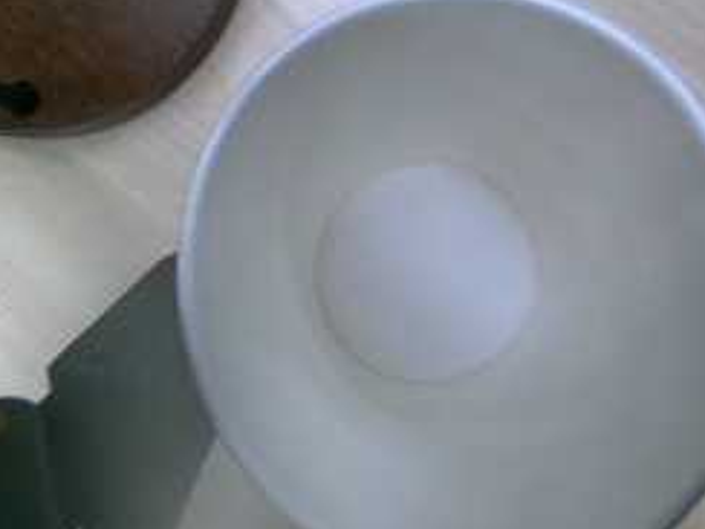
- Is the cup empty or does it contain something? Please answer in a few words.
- It is empty.
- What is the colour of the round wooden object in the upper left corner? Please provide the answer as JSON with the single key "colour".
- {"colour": "brown"}
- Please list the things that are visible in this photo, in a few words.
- White cup, brown round wooden object, dark flat gripper-like part, light wooden surface
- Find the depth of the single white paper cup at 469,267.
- I'd say 13.9cm.
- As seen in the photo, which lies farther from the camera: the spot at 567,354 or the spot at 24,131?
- Looks like the spot at 24,131.
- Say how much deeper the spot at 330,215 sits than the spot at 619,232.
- Depth difference is 4.4cm.
